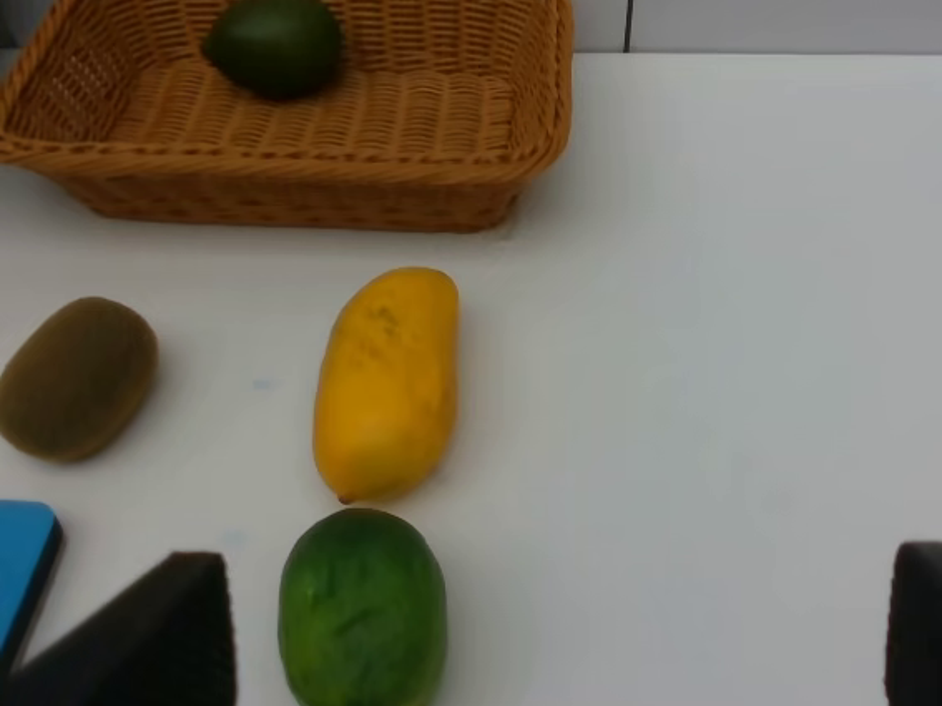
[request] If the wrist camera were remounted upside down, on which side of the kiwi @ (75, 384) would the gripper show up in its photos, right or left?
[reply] left
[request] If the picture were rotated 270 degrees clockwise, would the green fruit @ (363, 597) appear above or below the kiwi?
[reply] above
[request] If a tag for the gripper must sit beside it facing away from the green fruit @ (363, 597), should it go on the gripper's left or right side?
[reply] right
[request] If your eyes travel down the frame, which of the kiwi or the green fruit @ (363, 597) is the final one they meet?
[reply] the green fruit
